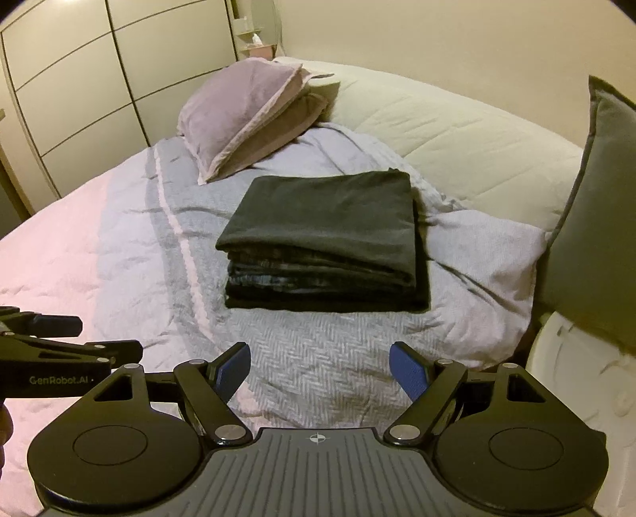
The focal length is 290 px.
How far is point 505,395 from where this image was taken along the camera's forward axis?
6.5cm

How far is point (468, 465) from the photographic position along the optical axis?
0.146ft

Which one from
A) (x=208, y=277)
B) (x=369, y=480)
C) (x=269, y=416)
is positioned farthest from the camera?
(x=208, y=277)

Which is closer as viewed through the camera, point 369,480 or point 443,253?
point 369,480

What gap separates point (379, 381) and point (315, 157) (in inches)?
25.14

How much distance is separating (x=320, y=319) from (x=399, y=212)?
0.791 feet

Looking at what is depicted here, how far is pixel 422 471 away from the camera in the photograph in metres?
0.046

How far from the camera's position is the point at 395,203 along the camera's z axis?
529 mm

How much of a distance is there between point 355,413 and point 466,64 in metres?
0.801

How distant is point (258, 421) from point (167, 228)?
0.570 metres

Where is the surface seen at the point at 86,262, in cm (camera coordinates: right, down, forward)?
(-66.5, -4.1, 67.7)

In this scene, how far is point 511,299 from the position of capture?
1.409 feet

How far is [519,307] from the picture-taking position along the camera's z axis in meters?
0.429

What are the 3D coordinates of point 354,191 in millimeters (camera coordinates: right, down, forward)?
(78, -166, 554)

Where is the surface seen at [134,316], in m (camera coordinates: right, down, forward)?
(-0.373, 0.082, 0.529)

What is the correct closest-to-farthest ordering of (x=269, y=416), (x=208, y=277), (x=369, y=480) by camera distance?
1. (x=369, y=480)
2. (x=269, y=416)
3. (x=208, y=277)

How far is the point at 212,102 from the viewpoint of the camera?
898 millimetres

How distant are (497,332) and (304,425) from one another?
34.6 cm

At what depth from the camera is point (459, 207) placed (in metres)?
0.565

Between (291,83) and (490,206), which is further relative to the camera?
(291,83)

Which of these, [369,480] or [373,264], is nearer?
[369,480]

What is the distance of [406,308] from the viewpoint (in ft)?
1.522

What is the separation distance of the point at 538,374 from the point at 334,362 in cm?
36.5
